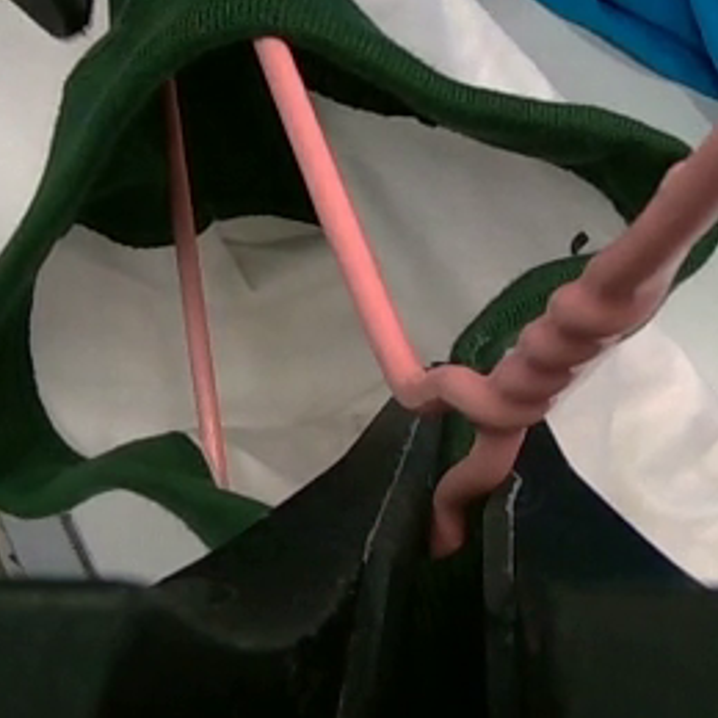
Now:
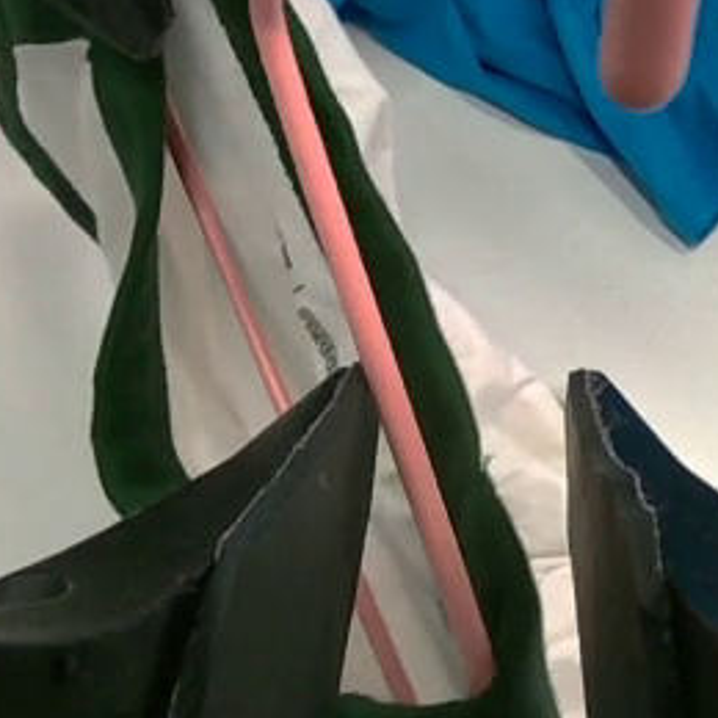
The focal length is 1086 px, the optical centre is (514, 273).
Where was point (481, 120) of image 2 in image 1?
[593, 56]
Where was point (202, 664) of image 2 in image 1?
on the gripper
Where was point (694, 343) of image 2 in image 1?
out of view
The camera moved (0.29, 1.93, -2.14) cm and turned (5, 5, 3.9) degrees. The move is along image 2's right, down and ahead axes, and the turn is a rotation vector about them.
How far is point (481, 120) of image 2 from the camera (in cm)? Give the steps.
Same point in image 1: (593, 56)
Lens distortion: small
Without the rotation = (593, 56) rotated by (-5, -5, -3.9) degrees = (486, 152)
Shift in y = 152 - 120 = 32 px
Pixels from centre = 152 - 273 = -121 px
Depth = (focal length * move down - pixels from centre * move ahead) / shift = (1086 * 1.93 - (-121) * (-2.14)) / 32 = (2095.98 - 258.94) / 32 = 1837.04 / 32 = 57.4 cm
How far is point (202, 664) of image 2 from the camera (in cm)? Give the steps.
Same point in image 1: it moves with the camera, so can't triangulate
Depth by eye: about 7.1 cm
